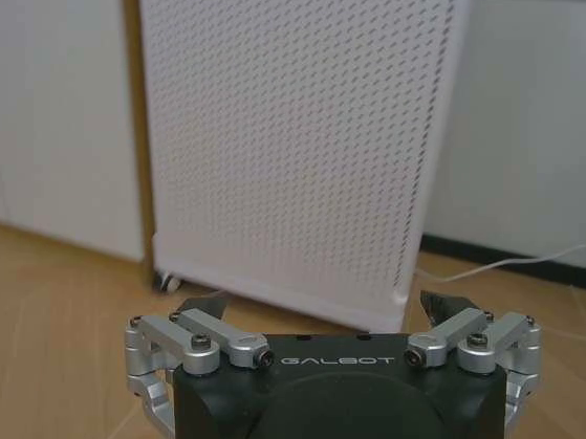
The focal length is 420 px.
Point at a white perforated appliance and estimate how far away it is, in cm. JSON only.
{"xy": [300, 64], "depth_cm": 62.2}
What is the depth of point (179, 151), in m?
0.746
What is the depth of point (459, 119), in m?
0.983
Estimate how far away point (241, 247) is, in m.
0.784
